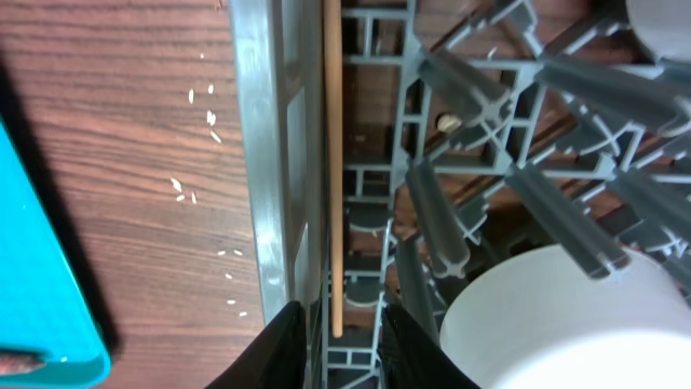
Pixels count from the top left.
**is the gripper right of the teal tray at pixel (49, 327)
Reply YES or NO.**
YES

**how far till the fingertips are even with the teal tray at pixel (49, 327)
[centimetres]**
Estimated 13.6cm.

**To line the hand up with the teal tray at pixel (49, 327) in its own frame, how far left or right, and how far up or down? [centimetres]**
It's 23.7cm left and 14.4cm down in the gripper's frame.

